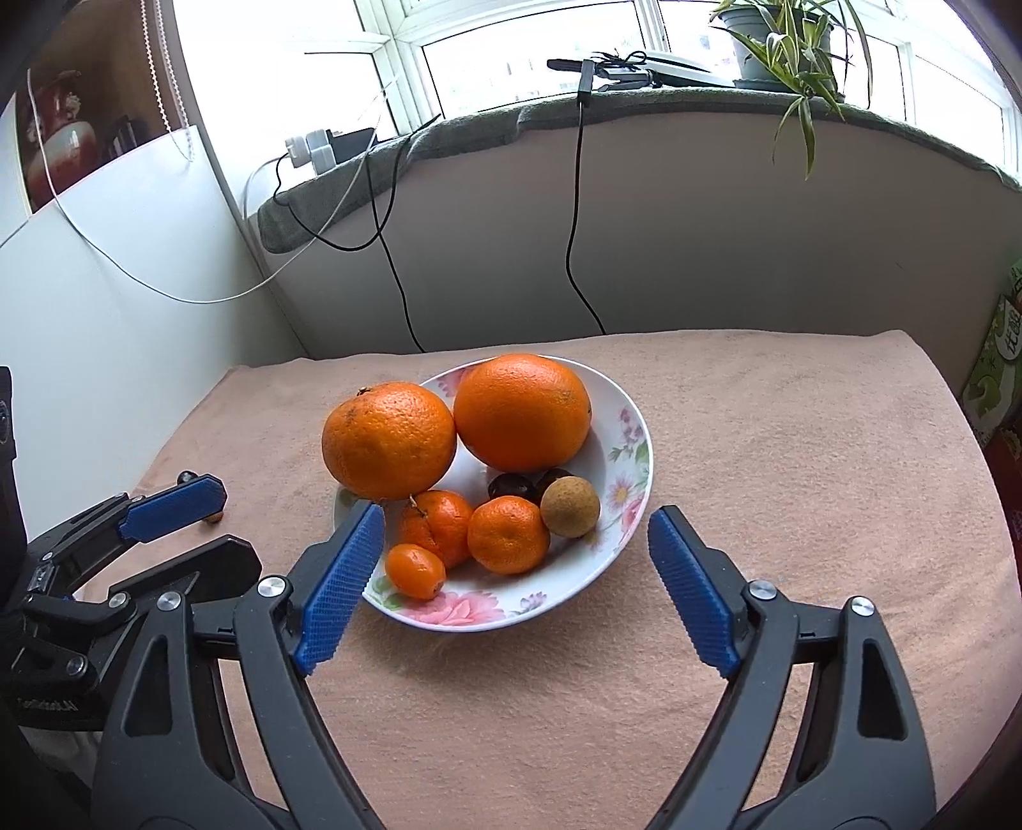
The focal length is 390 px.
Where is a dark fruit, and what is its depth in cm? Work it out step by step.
Pixel: (509, 482)
Endpoints: (489, 485), (535, 489)
Size in pixels = √((535 − 489)² + (489 − 485)²) = 46 px
Real size ≈ 2.4 cm
Distance = focal length × real size / size in pixels = 390 × 2.4 / 46 = 20.3 cm
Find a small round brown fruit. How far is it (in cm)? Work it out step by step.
Pixel: (569, 508)
Endpoints: (542, 497), (598, 516)
Size in pixels = √((598 − 542)² + (516 − 497)²) = 59 px
Real size ≈ 2.5 cm
Distance = focal length × real size / size in pixels = 390 × 2.5 / 59 = 16.5 cm
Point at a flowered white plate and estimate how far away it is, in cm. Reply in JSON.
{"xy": [615, 456], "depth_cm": 19.5}
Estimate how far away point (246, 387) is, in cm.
41.7
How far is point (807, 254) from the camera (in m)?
0.315
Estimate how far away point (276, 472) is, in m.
0.284
